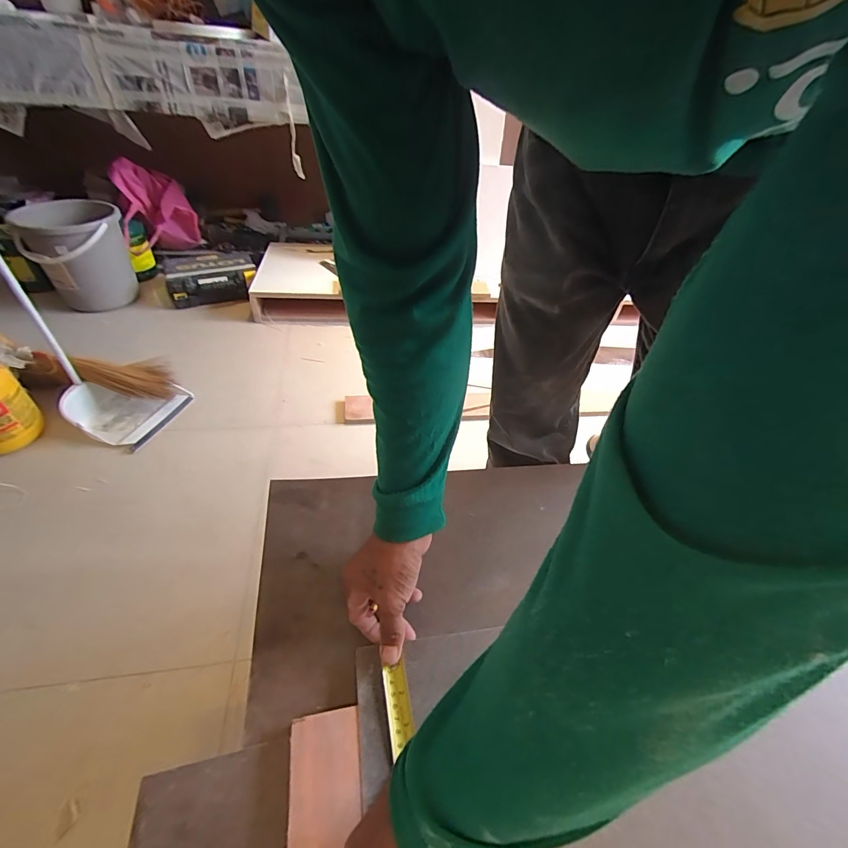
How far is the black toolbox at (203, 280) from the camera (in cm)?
161.5
